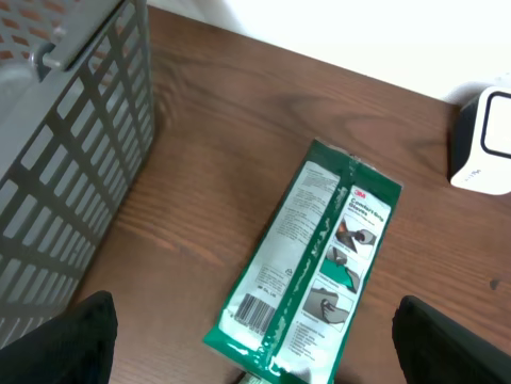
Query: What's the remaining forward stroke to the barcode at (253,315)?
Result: approx. 0.199 metres
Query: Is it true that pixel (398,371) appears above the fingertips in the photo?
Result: no
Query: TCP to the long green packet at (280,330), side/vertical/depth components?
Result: right 0.024 metres, down 0.216 metres, forward 0.190 metres
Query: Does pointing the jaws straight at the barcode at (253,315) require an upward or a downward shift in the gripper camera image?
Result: down
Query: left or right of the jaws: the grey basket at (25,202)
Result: left
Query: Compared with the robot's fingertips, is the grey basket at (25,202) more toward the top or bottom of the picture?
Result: top
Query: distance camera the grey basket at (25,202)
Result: approx. 0.194 metres
